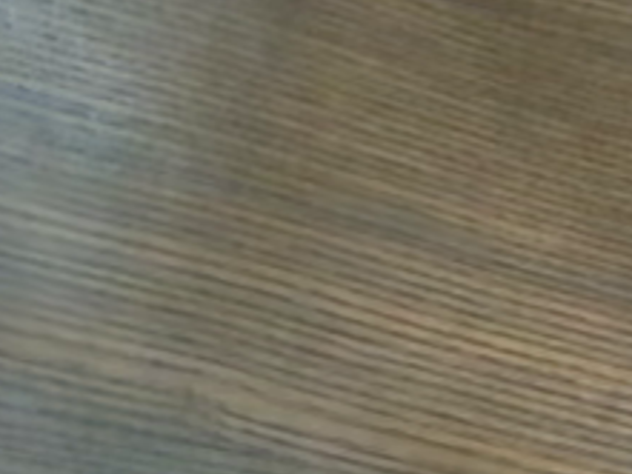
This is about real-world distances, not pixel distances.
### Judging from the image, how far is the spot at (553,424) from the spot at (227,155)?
9 cm

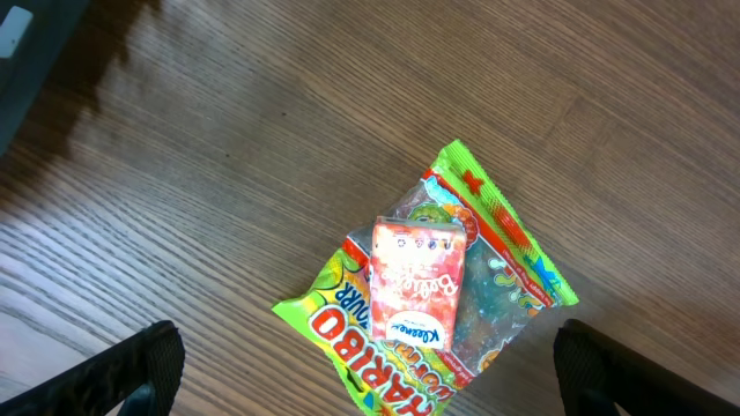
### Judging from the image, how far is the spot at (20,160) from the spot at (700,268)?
49 cm

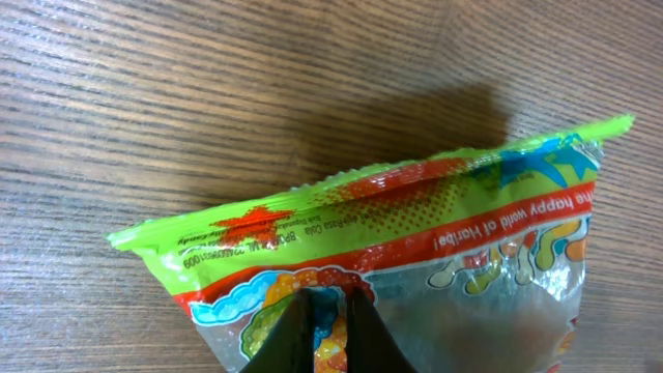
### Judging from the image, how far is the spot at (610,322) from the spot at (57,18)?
27 cm

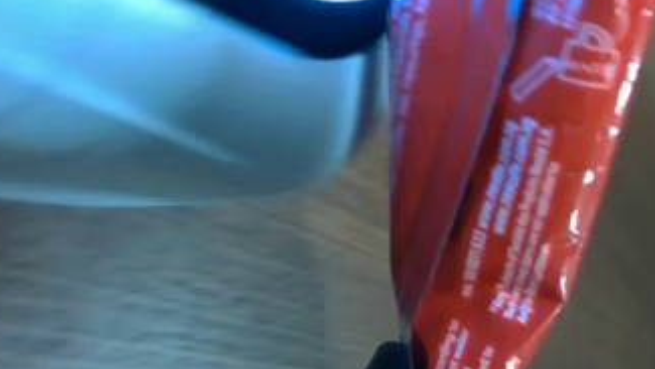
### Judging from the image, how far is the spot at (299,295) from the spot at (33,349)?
7 cm

